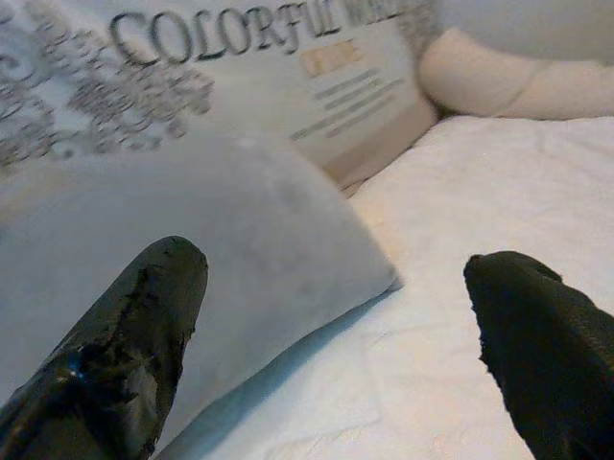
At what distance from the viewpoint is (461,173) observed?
0.685m

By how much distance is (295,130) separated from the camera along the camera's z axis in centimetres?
56.9

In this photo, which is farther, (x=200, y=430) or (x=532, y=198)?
(x=532, y=198)

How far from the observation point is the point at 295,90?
580 mm

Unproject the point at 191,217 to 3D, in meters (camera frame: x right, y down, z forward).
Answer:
(-0.088, -0.008, 0.300)

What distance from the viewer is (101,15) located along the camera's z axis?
395mm

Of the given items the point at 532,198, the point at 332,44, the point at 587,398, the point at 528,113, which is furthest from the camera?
the point at 528,113

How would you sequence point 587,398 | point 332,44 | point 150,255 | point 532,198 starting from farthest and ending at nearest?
point 332,44 > point 532,198 > point 150,255 > point 587,398

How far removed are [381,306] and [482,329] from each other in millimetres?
314

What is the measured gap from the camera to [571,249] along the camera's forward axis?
0.443 m

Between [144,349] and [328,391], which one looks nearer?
[144,349]

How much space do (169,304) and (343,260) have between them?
0.962 feet

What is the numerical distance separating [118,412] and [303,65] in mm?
607

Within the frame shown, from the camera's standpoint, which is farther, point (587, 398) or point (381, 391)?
point (381, 391)

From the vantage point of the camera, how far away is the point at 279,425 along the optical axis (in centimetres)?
29.6

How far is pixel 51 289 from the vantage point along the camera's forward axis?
9.48 inches

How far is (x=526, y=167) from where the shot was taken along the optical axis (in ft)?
2.177

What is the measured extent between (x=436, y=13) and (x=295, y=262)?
969 millimetres

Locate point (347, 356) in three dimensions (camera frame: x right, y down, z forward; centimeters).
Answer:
(3.7, 11.5, 34.5)

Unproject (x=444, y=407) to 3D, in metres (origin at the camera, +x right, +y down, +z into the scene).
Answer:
(0.101, 0.132, 0.284)

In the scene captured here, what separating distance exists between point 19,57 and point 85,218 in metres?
0.188

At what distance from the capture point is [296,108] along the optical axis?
0.576m

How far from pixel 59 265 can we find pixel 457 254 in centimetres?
40.3
